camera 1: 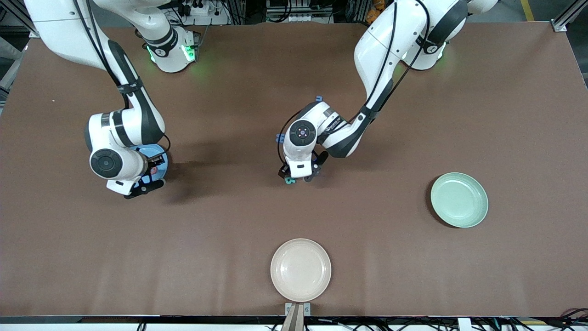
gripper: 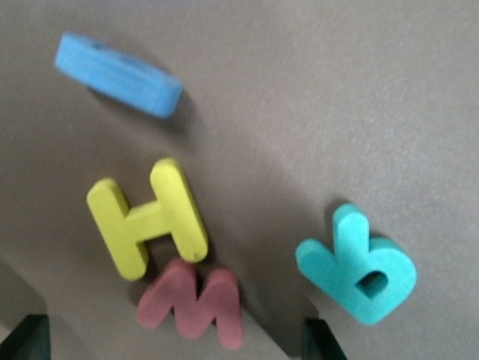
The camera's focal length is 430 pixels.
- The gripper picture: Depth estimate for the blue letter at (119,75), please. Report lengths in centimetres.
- 10.0 centimetres
